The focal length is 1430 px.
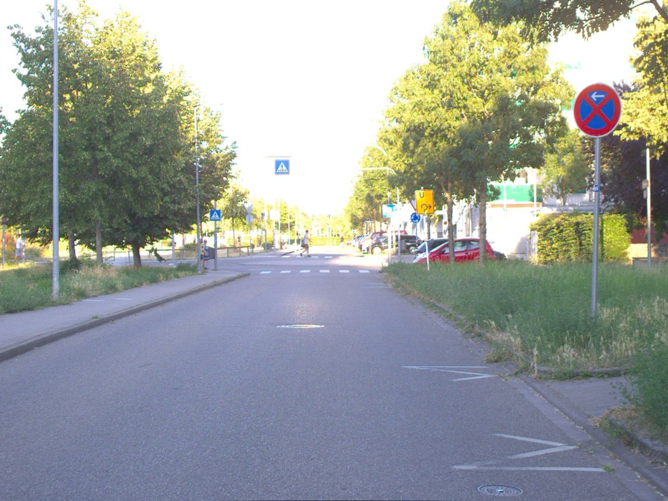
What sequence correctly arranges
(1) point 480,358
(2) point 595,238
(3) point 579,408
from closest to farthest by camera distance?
(3) point 579,408 < (1) point 480,358 < (2) point 595,238

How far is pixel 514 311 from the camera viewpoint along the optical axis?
19213 mm

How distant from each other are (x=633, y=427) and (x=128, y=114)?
1381 inches

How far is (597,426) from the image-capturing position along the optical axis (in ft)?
36.2

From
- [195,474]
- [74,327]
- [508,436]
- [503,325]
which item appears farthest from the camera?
[74,327]

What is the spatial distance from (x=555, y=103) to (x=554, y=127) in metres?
1.04

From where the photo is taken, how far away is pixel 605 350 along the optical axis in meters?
14.8

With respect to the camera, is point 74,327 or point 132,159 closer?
point 74,327

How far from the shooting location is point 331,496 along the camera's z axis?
323 inches

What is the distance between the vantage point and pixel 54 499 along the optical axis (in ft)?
26.9

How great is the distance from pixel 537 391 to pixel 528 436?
305cm

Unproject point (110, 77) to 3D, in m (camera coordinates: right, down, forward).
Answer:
(-6.75, -5.18, 43.04)

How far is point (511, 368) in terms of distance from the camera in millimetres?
16061

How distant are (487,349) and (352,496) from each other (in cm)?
1053

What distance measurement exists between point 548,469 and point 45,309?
1911cm

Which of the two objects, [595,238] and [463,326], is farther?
[595,238]

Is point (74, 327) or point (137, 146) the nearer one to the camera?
point (74, 327)

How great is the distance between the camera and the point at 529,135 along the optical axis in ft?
134

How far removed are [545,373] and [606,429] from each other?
3684 millimetres

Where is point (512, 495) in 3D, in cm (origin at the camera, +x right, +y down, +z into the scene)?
(104, 142, 834)

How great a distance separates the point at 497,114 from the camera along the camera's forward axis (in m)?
43.4

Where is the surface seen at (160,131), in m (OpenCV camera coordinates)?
(-5.33, -3.62, 43.87)

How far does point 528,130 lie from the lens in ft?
133
